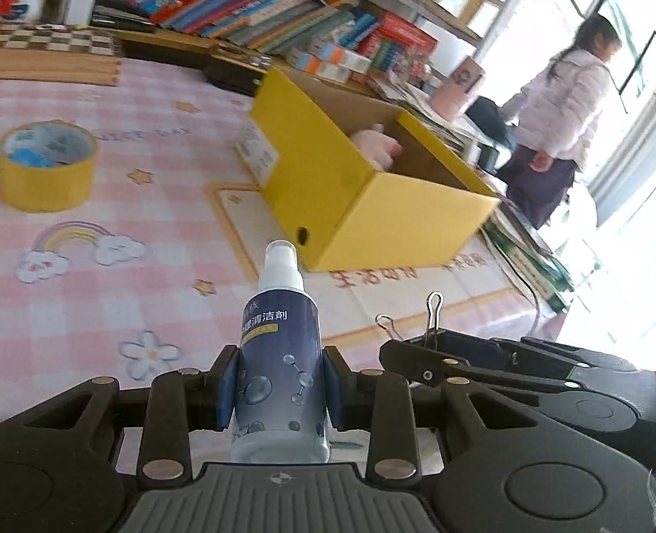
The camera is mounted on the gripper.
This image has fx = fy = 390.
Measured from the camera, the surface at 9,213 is 0.234 metres away.
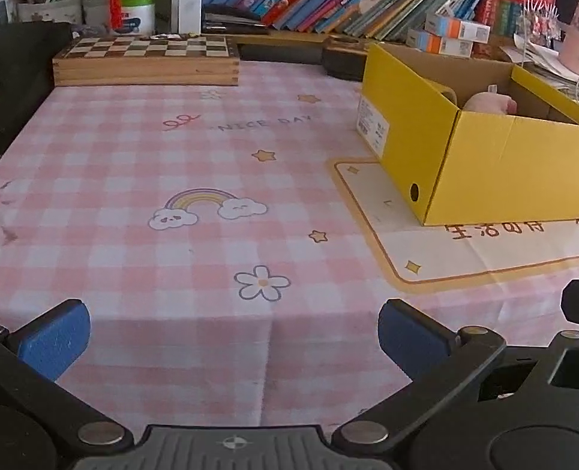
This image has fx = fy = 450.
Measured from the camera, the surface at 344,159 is 0.505 metres away.
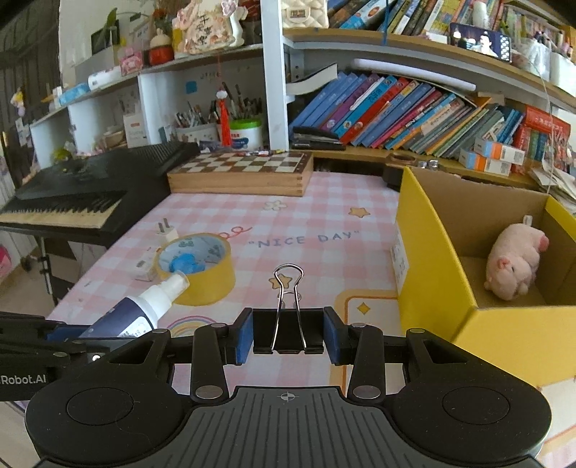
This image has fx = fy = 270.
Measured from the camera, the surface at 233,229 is 0.403 metres away.
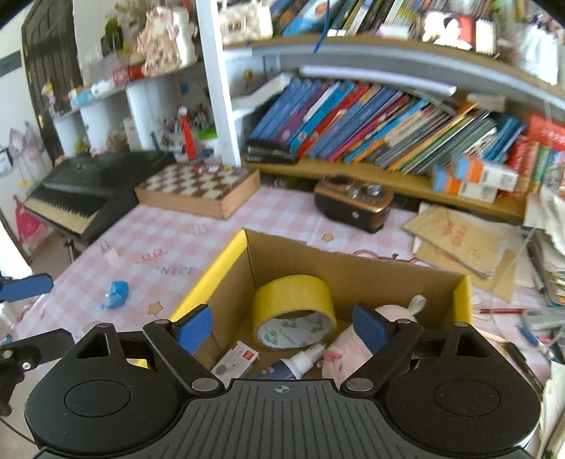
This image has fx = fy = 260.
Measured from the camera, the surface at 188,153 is 0.641 metres away.
